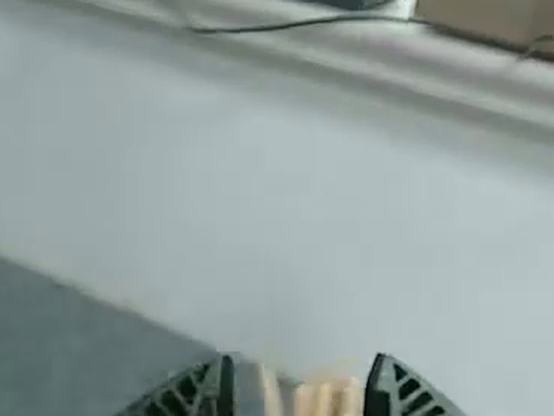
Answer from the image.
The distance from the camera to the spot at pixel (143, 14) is 42.1 centimeters.
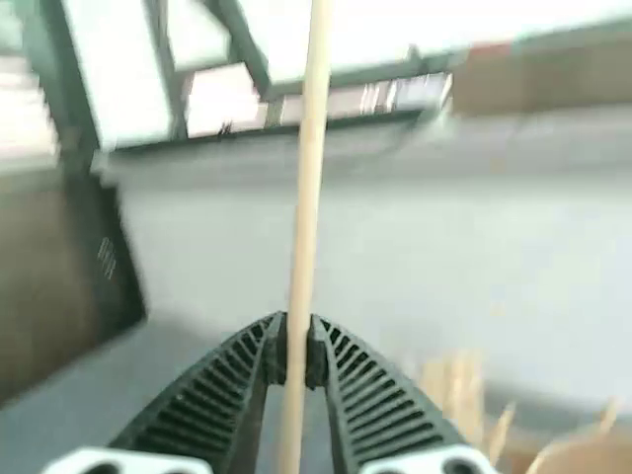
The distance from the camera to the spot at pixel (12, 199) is 58.9 centimeters.
